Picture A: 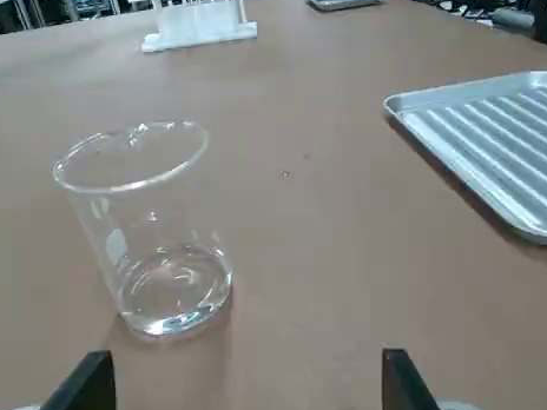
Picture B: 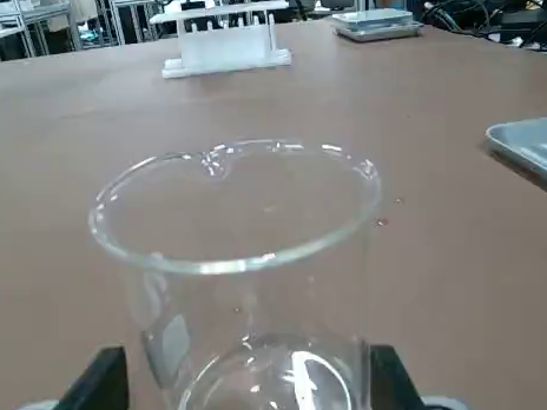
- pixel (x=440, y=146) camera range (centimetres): 38.8
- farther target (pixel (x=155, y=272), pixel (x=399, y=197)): pixel (x=399, y=197)
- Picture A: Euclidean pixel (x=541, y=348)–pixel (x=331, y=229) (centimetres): 14.3
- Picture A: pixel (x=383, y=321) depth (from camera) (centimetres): 24.4
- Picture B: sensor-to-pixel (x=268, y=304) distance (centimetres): 13.2
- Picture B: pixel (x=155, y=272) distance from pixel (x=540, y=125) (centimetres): 35.7
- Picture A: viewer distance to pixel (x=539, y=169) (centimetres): 34.3
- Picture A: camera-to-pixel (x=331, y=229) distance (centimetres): 31.8
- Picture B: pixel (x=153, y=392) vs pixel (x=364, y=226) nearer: pixel (x=153, y=392)
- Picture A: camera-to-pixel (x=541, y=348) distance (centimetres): 21.7
